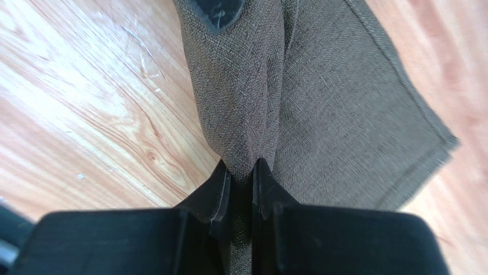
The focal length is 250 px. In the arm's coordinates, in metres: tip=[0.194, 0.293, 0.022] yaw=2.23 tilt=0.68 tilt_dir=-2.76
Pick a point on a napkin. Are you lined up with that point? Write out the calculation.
Napkin: pixel (332, 114)
Spot straight below the gripper: (236, 159)
Gap right in the picture ≈ 0.066 m
Gap up in the picture ≈ 0.027 m
Picture right, in the arm's axes = (cos(yaw), sin(yaw)) = (cos(2.23), sin(2.23)) = (-0.612, 0.790)
Picture up, in the arm's axes = (-sin(yaw), cos(yaw)) = (-0.790, -0.612)
Move = gap right × picture right + gap up × picture up = 0.066 × (-0.612, 0.790) + 0.027 × (-0.790, -0.612) = (-0.062, 0.036) m
Goal = tip + move = (0.194, 0.293) + (-0.062, 0.036) = (0.132, 0.329) m
Length of the move = √((-0.062)² + 0.036²) = 0.072 m
Lined up (within 0.02 m)? 0.072 ≥ 0.02, so no
